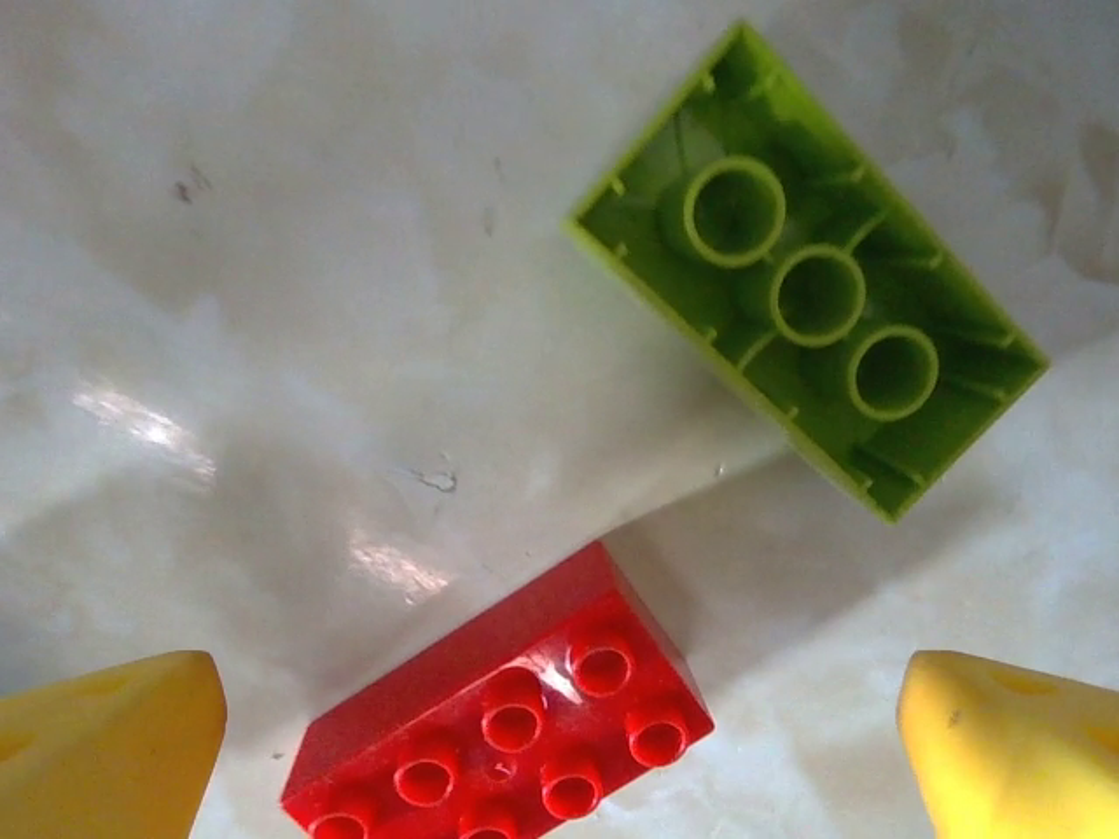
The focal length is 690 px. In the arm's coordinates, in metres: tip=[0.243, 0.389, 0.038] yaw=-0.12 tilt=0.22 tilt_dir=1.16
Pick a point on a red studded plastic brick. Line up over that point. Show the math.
Red studded plastic brick: pixel (499, 734)
Where the gripper would land: (559, 647)
Error right in the image ~ -0.009 m
Error up in the image ~ -0.013 m
Image right, in the arm's axes = (cos(yaw), sin(yaw)) = (cos(-0.12), sin(-0.12)) = (0.993, -0.120)
Image up, in the arm's axes = (-sin(yaw), cos(yaw)) = (0.120, 0.993)
Move = error right * image right + error up * image up = -0.009 * (0.993, -0.120) + (-0.013) * (0.120, 0.993) = (-0.010, -0.012) m
Target = tip + move = (0.243, 0.389) + (-0.010, -0.012) = (0.233, 0.377) m
Length of the move = sqrt((-0.010)**2 + (-0.012)**2) = 0.016 m
Lined up before the move (within 0.02 m)? 0.016 < 0.02, so yes
